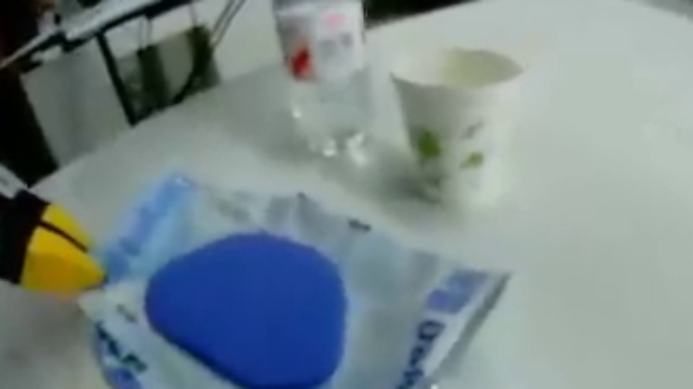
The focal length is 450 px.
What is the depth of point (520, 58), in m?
0.464
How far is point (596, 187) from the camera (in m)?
0.272
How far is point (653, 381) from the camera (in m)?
0.165
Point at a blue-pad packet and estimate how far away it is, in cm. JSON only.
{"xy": [417, 303], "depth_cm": 17.7}
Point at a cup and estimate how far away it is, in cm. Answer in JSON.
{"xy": [459, 91], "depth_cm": 21.2}
